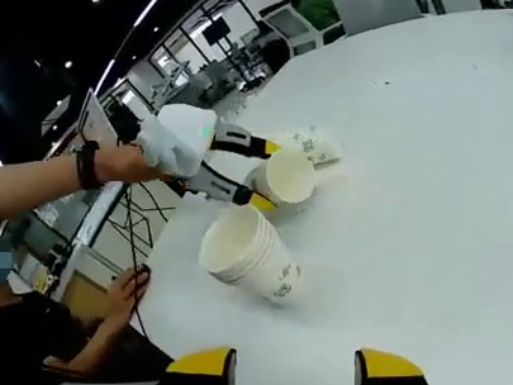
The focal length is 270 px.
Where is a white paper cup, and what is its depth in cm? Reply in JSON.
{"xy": [284, 179], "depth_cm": 34.3}
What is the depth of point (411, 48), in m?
0.554
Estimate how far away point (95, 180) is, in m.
0.282
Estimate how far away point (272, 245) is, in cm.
24.2
